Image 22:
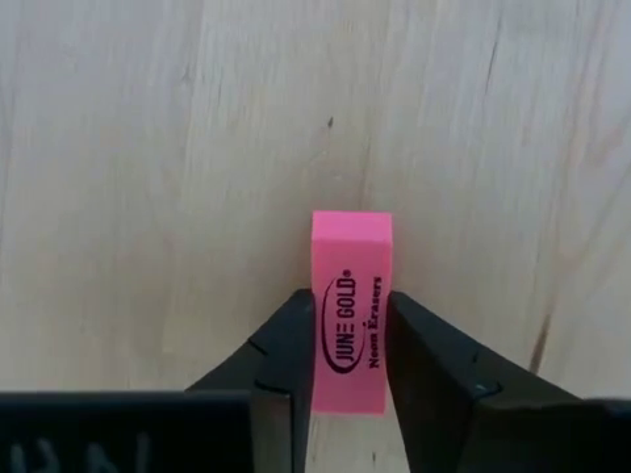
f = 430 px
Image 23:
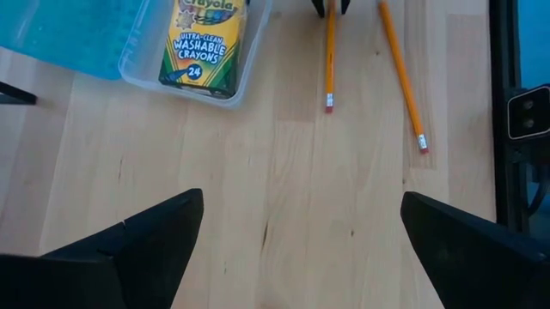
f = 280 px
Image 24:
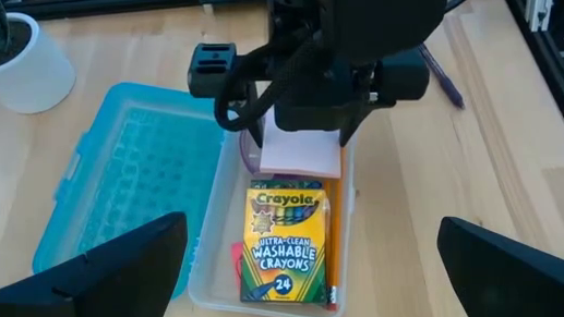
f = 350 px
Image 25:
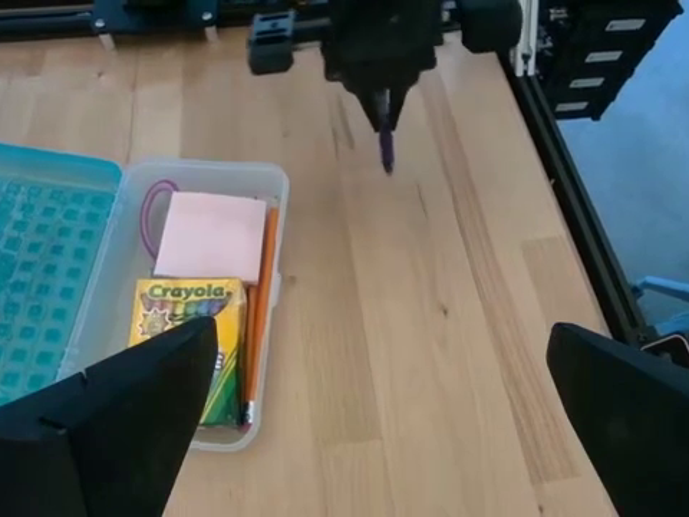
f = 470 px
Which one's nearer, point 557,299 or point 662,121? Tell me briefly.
It looks like point 557,299 is nearer.

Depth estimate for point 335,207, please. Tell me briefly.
Approximately 39.7 centimeters.

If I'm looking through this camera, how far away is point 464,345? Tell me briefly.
The depth is 34.4 centimeters.

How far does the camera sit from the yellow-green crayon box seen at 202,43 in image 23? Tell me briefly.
27.5 centimeters, roughly.

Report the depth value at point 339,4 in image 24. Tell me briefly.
Close to 15.5 centimeters.

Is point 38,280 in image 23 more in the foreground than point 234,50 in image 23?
Yes

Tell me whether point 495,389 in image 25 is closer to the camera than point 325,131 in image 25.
Yes

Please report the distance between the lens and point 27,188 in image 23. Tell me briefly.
The depth is 30.1 centimeters.

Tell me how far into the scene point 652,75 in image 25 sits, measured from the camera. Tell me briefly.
It's about 165.3 centimeters away.

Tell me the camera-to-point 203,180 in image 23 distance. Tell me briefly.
It's 29.4 centimeters away.

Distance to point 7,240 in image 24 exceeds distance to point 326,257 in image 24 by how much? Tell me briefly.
About 6.1 centimeters.

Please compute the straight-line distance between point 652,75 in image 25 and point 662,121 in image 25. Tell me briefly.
About 22.2 centimeters, straight-line.

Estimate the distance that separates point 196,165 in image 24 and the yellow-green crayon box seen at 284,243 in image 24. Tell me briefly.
Roughly 14.0 centimeters.

